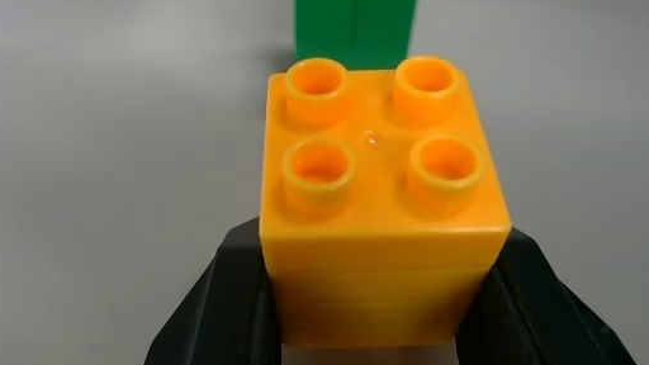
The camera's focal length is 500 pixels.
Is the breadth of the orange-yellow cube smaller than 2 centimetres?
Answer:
No.
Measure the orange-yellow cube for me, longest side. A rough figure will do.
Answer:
5 centimetres.
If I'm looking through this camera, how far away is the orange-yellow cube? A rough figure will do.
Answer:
7 centimetres.
